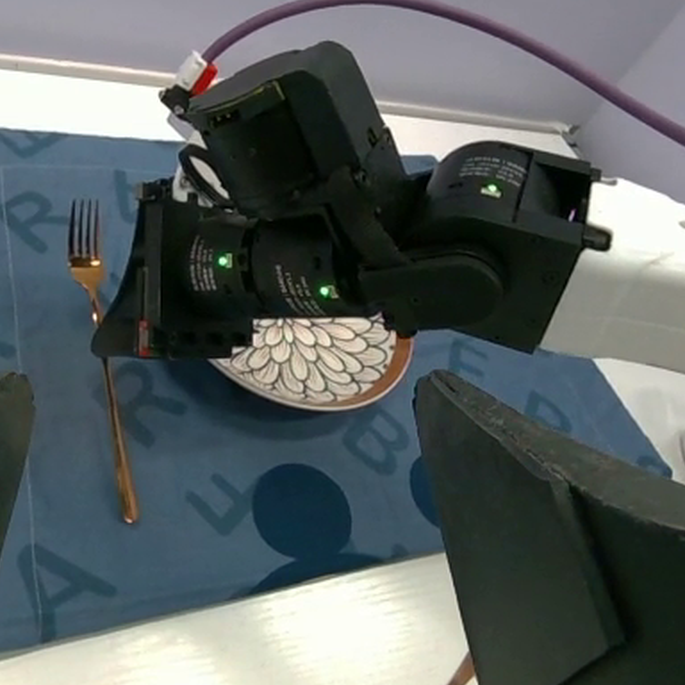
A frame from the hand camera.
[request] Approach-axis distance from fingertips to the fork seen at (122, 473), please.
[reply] 4.5 inches
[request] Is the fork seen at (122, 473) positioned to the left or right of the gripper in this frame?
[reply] left
